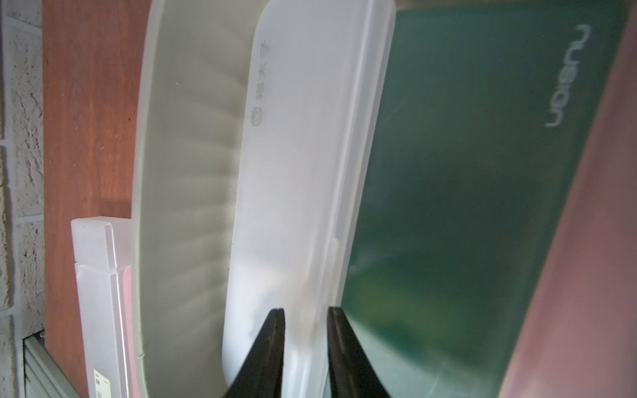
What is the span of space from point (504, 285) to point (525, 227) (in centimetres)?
2.1

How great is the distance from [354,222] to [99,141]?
0.276m

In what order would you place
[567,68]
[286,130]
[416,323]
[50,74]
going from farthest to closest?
[50,74] > [286,130] > [416,323] > [567,68]

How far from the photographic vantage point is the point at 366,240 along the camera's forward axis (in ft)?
0.333

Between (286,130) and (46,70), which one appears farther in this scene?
(46,70)

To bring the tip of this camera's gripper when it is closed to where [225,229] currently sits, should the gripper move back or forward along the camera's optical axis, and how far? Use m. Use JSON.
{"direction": "forward", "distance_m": 0.055}

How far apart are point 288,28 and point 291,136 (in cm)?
4.7

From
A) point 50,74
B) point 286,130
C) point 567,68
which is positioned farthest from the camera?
point 50,74

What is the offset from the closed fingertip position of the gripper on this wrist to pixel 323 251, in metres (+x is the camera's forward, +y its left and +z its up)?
(0.021, -0.006, 0.024)

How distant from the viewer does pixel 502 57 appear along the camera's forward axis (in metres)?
0.079

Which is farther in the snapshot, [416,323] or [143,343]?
[143,343]

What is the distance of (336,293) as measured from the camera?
0.108 metres

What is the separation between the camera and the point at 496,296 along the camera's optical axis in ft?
0.275

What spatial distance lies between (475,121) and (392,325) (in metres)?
0.085

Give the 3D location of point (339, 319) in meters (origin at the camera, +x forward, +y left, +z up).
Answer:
(0.084, -0.011, -0.043)

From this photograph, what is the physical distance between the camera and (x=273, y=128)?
12.1 cm

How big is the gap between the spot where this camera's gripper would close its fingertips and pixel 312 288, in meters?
0.023

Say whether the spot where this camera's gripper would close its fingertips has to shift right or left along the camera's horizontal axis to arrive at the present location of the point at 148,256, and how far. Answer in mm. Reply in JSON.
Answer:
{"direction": "left", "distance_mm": 86}

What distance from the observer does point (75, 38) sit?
0.758ft

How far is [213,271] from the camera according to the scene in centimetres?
15.0

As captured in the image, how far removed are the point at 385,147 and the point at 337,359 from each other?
0.077m

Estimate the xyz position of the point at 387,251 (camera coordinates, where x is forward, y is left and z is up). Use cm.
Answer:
(9.8, -3.4, -2.3)

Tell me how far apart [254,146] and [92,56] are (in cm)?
23.1

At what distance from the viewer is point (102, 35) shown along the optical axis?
21.1cm

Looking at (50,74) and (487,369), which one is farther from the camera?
(50,74)

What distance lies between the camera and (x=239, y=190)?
140mm

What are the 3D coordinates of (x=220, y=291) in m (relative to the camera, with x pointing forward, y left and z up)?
(0.157, 0.063, -0.062)
